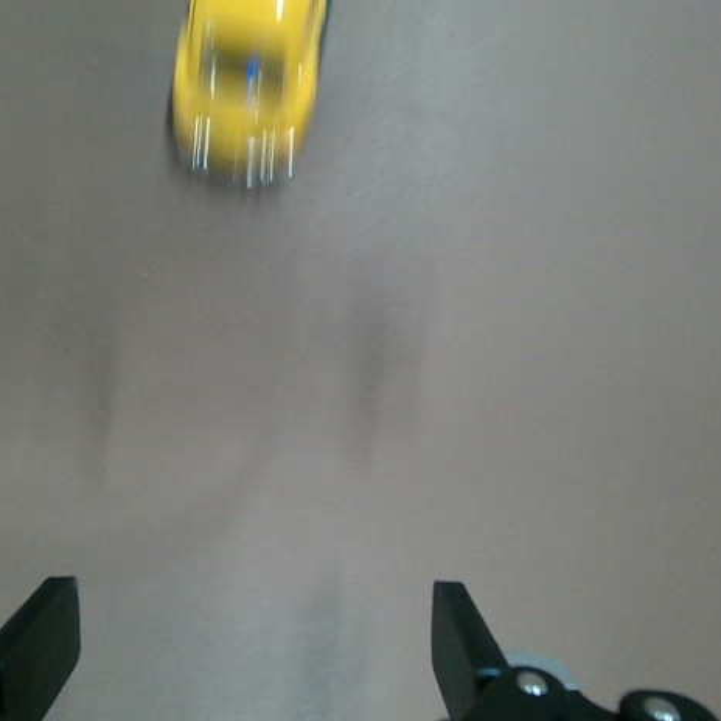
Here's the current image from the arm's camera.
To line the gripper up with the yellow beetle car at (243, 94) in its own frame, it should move 0.5 cm to the left and 13.9 cm up.
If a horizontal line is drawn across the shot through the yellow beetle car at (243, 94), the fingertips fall below it.
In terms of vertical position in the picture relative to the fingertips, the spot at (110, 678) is further down.
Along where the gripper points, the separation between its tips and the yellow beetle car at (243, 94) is 2.4 cm.
